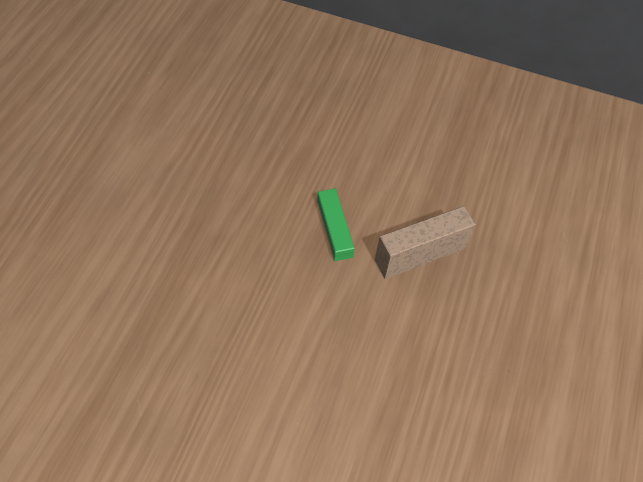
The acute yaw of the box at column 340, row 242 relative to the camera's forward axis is 17 degrees.
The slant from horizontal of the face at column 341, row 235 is 0 degrees.
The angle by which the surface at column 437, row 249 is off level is 90 degrees.
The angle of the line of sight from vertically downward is 30 degrees.
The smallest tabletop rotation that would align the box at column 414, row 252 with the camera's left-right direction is 23 degrees.
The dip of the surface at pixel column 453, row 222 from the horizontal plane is 0 degrees.
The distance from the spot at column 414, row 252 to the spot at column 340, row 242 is 6 centimetres.
